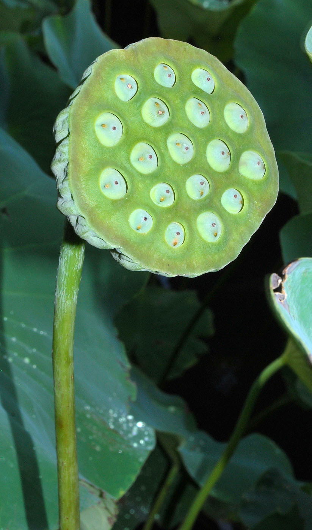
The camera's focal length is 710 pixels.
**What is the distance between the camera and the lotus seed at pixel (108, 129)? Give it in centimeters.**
around 28.8 centimeters

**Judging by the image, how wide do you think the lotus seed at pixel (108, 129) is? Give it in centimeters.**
around 1.1 centimeters

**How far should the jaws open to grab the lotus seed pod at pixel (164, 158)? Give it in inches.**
around 4.1 inches

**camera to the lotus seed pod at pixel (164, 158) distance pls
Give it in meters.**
around 0.302 meters

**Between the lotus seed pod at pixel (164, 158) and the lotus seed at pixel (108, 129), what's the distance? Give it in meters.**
around 0.029 meters

